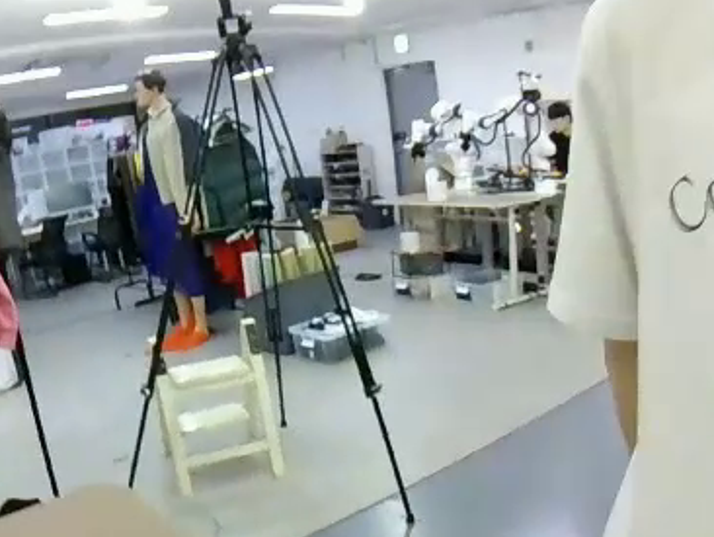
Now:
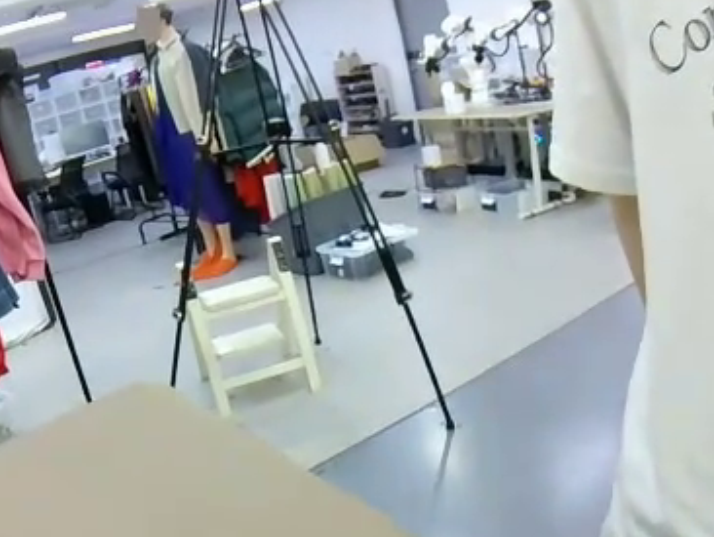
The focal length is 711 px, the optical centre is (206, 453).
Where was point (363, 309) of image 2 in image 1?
[331, 393]
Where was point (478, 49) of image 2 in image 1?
[465, 137]
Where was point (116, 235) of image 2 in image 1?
[91, 297]
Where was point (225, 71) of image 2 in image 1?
[213, 145]
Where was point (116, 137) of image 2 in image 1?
[99, 198]
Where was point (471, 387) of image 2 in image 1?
[433, 481]
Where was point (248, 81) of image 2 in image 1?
[234, 156]
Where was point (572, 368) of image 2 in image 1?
[536, 465]
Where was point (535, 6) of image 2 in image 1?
[525, 96]
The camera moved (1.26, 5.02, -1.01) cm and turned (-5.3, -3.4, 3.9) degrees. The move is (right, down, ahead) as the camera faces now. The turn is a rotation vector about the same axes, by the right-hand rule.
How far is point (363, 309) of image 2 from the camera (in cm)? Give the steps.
Same point in image 1: (331, 393)
Lens distortion: small
Without the rotation = (331, 393) rotated by (5.3, 3.4, -3.9) degrees = (370, 315)
Shift in x = 370 − 363 = 7 px, too small to triangulate
Depth by eye ≈ 349.2 cm
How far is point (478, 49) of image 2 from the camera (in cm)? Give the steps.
Same point in image 1: (465, 137)
Lens distortion: too large to triangulate
Depth by eye ≈ 431.4 cm
